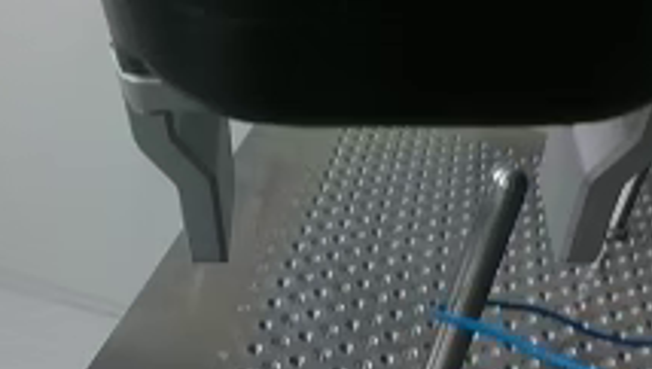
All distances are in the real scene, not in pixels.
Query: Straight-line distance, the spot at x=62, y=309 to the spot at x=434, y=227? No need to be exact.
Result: ~1.05 m.
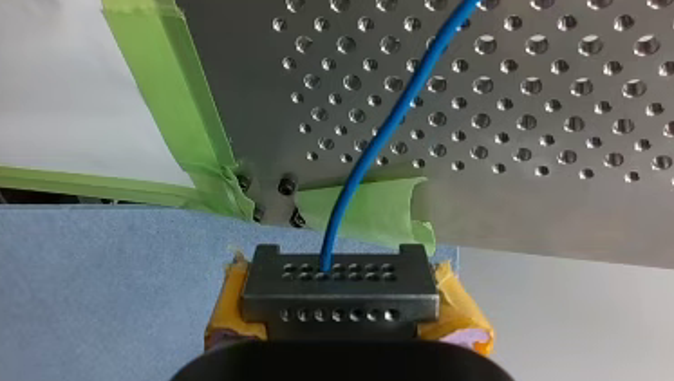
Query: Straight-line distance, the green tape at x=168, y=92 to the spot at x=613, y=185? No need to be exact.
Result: ~0.24 m.
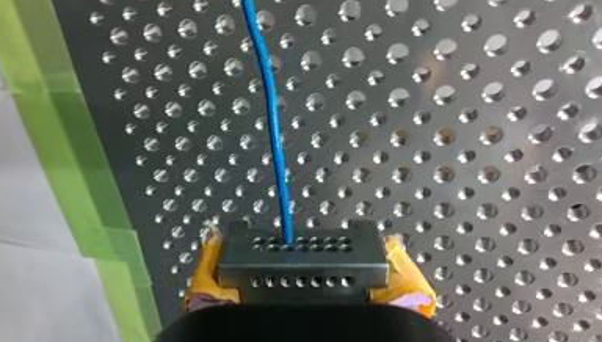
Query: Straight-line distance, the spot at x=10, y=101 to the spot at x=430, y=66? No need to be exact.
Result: ~0.24 m.
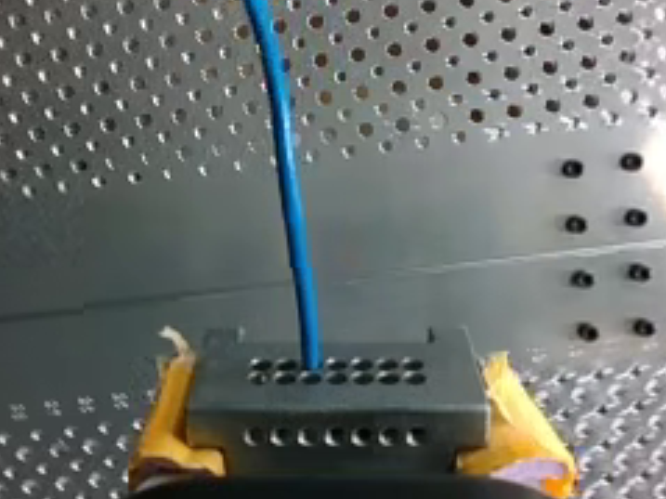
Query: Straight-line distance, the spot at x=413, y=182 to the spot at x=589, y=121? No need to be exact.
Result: ~0.10 m.
